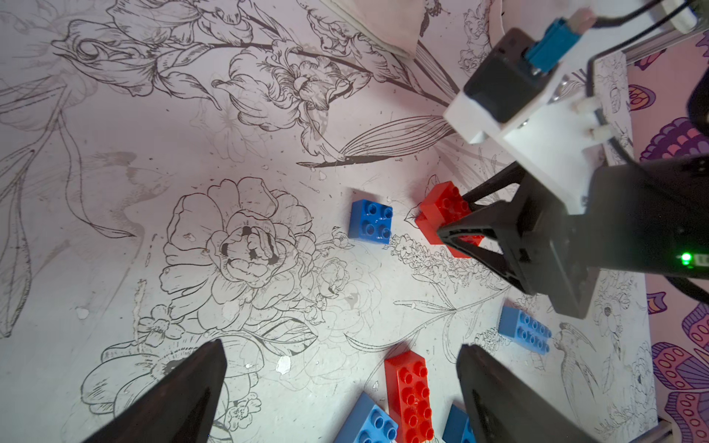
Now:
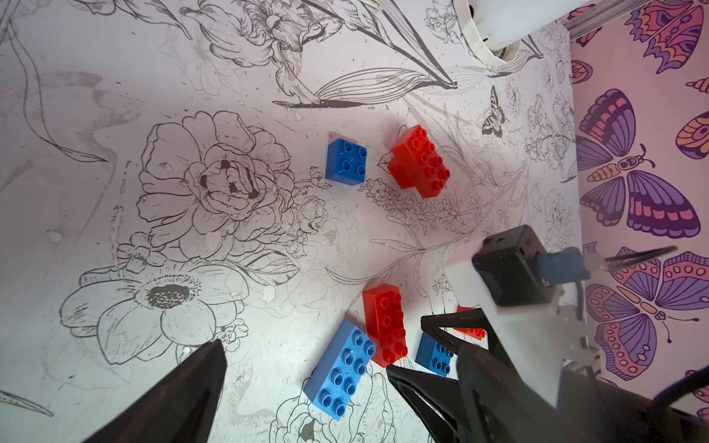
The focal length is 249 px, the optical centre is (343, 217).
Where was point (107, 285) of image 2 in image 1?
[126, 360]
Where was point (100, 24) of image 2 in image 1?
[138, 106]
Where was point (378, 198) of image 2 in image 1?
[404, 255]
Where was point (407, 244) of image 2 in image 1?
[435, 305]
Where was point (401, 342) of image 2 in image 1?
[426, 422]
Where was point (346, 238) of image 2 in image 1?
[368, 300]
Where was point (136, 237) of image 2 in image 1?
[157, 310]
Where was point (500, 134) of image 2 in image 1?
hidden
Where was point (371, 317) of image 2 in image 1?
[393, 392]
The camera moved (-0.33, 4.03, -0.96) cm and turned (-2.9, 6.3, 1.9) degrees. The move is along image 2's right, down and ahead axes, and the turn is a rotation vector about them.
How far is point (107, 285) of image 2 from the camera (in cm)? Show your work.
Match in image 1: (126, 360)
Lens distortion: small, but non-square pixels can throw off triangulation
Estimated depth ≈ 14.9 cm
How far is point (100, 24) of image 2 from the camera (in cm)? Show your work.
Match in image 1: (138, 106)
Lens distortion: small, but non-square pixels can throw off triangulation
Estimated depth ≈ 15.4 cm
